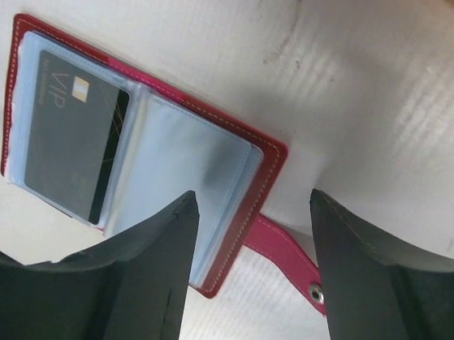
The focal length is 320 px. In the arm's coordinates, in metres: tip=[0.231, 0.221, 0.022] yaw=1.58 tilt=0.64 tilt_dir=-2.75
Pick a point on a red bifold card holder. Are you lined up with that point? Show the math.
Red bifold card holder: pixel (105, 141)
Where the gripper would land if it went straight down: (256, 194)
Gap right in the image ≈ -0.081 m
Gap up in the image ≈ 0.022 m
Image right, in the arm's axes = (cos(yaw), sin(yaw)) = (cos(1.58), sin(1.58)) = (-0.009, 1.000)
Image up, in the arm's axes = (-sin(yaw), cos(yaw)) = (-1.000, -0.009)
Move = gap right * image right + gap up * image up = -0.081 * (-0.009, 1.000) + 0.022 * (-1.000, -0.009) = (-0.021, -0.081) m
New position = tip + move = (0.231, 0.221) + (-0.021, -0.081) = (0.210, 0.140) m
Distance to move = sqrt((-0.021)^2 + (-0.081)^2) = 0.084 m
Lined up (within 0.02 m)? 0.084 >= 0.02, so no
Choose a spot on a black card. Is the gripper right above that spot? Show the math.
Black card: pixel (79, 110)
Where the gripper would land if it went straight down: (256, 194)
Gap right in the image ≈ -0.095 m
Gap up in the image ≈ 0.037 m
Image right, in the arm's axes = (cos(yaw), sin(yaw)) = (cos(1.58), sin(1.58)) = (-0.009, 1.000)
Image up, in the arm's axes = (-sin(yaw), cos(yaw)) = (-1.000, -0.009)
Move = gap right * image right + gap up * image up = -0.095 * (-0.009, 1.000) + 0.037 * (-1.000, -0.009) = (-0.036, -0.095) m
New position = tip + move = (0.231, 0.221) + (-0.036, -0.095) = (0.195, 0.126) m
Distance to move = sqrt((-0.036)^2 + (-0.095)^2) = 0.102 m
Lined up (within 0.02 m)? 0.102 >= 0.02, so no
